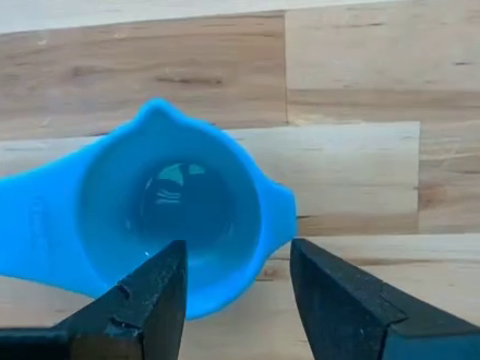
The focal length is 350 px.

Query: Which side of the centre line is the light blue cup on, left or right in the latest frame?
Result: Left
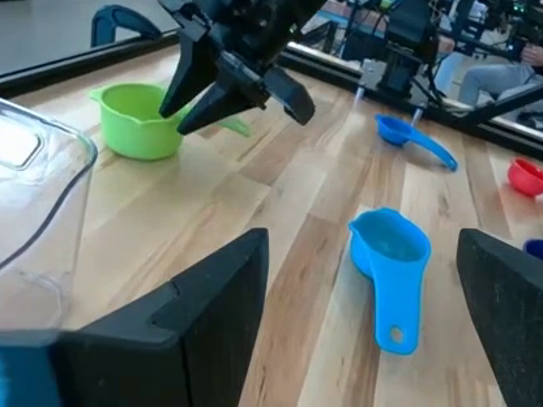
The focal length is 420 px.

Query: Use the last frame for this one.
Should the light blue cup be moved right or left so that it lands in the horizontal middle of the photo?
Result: Left
